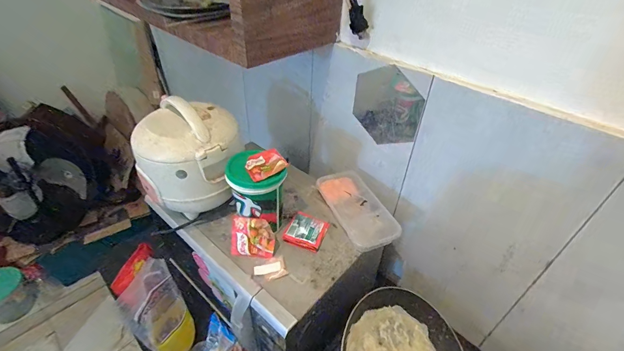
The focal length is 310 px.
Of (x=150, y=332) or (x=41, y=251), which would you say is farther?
(x=41, y=251)

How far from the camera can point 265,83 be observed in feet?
3.092

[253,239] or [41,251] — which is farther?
[41,251]

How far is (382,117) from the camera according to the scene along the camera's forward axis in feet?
2.989

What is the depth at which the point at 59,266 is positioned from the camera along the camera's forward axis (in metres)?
1.492

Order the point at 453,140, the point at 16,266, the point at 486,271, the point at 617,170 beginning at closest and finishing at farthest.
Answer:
1. the point at 617,170
2. the point at 453,140
3. the point at 486,271
4. the point at 16,266

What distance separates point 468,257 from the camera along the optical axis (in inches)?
25.66

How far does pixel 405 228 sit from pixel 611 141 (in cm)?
41.7

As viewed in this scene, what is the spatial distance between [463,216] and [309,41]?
1.495 ft

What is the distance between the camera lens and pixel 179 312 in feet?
2.262

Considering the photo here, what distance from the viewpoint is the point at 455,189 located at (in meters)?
0.606

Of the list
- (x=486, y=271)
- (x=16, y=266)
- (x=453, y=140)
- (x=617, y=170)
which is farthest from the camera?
(x=16, y=266)

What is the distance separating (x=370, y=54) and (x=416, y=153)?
0.737 feet

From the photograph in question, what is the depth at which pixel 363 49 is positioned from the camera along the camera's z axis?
2.092 feet

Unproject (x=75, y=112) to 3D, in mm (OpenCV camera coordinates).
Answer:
(-1212, -320, 1592)

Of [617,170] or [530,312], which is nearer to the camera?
[617,170]

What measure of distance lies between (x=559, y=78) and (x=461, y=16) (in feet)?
0.660

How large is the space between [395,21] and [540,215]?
44.0 cm

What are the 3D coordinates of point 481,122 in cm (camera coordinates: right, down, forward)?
(28.1, -8.8, 51.5)

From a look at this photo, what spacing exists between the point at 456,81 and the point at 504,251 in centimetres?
33.6

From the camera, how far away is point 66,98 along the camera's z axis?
1.479m

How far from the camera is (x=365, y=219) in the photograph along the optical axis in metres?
0.664

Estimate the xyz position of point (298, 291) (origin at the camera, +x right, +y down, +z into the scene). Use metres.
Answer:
(-0.023, 0.204, 0.546)
